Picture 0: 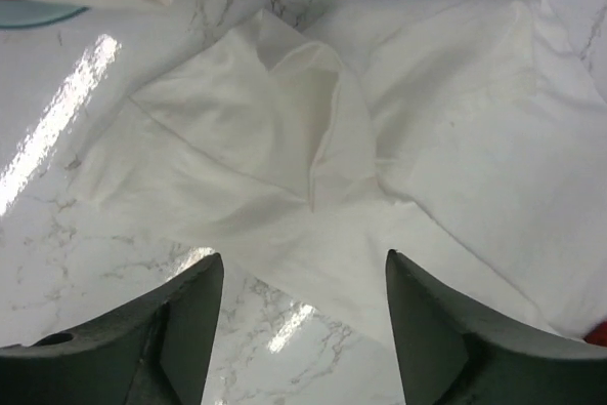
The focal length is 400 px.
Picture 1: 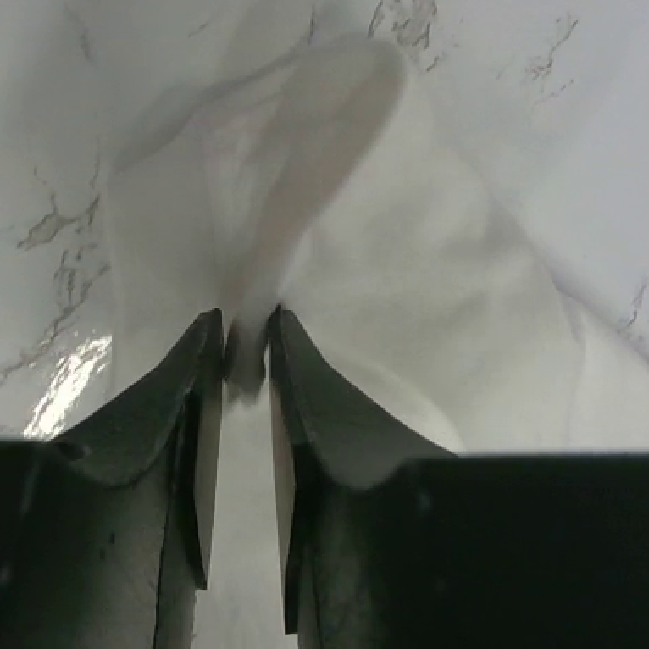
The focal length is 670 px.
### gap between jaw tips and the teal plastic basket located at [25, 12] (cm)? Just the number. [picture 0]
17.3

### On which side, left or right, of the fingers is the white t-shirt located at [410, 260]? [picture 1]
right

